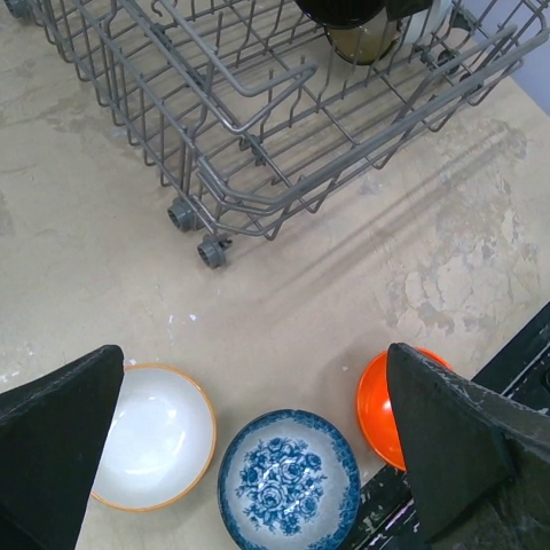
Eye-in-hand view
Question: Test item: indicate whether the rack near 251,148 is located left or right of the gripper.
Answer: Left

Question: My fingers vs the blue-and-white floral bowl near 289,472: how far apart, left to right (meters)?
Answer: 0.018 m right

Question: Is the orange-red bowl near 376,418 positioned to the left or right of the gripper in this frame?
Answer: Right

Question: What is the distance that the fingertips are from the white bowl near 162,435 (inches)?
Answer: 11.1 in

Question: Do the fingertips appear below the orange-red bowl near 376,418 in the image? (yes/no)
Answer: No

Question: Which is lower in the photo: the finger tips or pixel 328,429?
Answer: Pixel 328,429

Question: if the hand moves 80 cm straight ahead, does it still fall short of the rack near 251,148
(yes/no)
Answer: No

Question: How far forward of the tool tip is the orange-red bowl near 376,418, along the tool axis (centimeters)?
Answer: 10.6 cm

